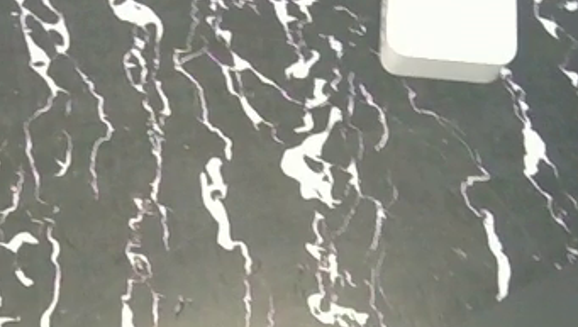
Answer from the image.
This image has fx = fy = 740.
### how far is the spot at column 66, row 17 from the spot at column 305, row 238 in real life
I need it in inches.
7.6 inches.

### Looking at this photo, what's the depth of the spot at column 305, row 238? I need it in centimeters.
39.7 centimeters.

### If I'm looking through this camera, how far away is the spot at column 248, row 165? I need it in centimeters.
41.1 centimeters.

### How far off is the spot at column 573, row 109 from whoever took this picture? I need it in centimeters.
44.2 centimeters.

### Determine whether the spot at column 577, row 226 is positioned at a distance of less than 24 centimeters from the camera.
No.

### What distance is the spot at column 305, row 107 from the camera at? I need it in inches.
16.8 inches.

